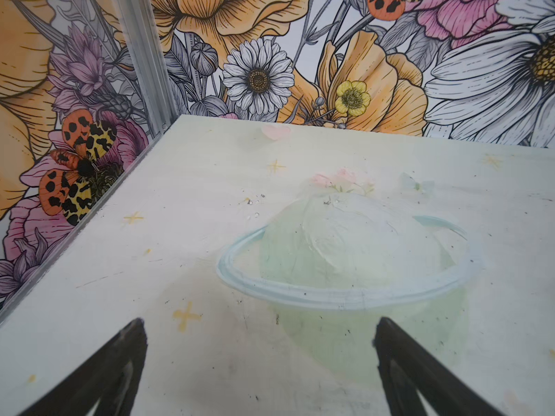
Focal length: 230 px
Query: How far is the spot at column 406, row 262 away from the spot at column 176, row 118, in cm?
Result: 46.7 centimeters
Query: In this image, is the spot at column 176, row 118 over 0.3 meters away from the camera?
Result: yep
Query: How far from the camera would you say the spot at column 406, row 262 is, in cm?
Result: 24.9 centimeters
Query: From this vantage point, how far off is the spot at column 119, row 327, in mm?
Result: 193 millimeters
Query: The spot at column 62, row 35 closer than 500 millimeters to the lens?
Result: yep
